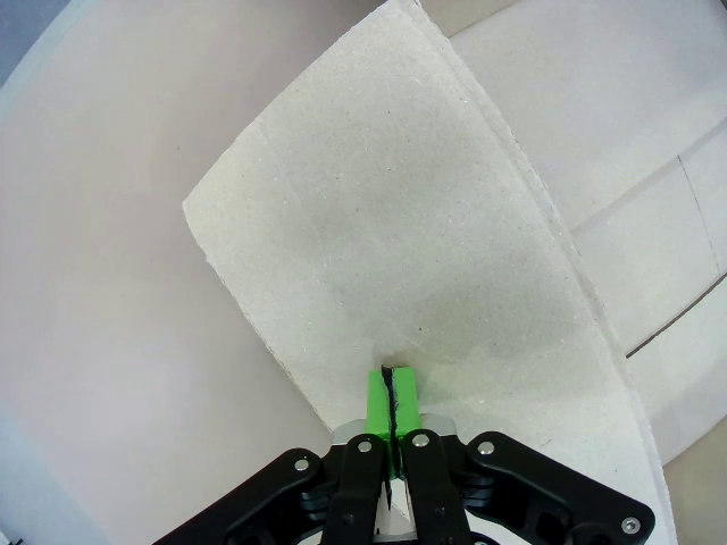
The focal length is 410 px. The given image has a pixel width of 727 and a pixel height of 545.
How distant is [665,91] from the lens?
0.597 feet

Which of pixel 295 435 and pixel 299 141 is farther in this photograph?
pixel 295 435

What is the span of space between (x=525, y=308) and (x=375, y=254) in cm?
5.2

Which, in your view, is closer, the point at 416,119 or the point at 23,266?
the point at 416,119

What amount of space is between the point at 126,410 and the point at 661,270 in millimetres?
385

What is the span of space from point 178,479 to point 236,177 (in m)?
0.257

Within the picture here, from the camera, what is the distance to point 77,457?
0.955 feet

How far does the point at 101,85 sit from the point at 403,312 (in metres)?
0.245

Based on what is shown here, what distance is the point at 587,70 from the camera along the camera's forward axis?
18.7 cm

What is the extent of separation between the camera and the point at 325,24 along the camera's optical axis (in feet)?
0.649

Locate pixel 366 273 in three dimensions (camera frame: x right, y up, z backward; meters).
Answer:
(0.002, 0.001, -0.141)

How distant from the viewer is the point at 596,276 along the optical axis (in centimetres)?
21.3

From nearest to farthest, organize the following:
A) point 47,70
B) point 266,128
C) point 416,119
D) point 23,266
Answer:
point 416,119, point 266,128, point 47,70, point 23,266

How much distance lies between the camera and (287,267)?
0.506ft

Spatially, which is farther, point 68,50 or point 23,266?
point 23,266

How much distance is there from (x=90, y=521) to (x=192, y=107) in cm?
42.3

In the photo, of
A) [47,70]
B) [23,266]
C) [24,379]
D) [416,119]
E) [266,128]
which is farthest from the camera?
[24,379]

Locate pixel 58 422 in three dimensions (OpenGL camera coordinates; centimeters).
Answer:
(-27.3, -13.3, -28.4)

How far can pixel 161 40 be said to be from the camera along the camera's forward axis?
206mm

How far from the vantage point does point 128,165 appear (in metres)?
0.226

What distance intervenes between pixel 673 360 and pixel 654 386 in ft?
0.072

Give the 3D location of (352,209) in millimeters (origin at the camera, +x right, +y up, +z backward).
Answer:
(-3, 22, -134)

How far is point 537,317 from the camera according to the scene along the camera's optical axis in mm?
122
